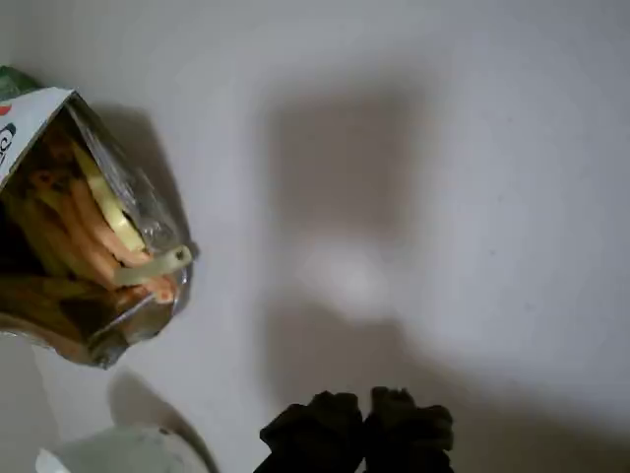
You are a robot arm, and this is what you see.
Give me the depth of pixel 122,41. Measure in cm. 19.0
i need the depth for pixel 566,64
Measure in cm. 10.5
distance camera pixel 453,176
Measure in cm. 13.1
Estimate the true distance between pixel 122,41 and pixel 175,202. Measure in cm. 7.3
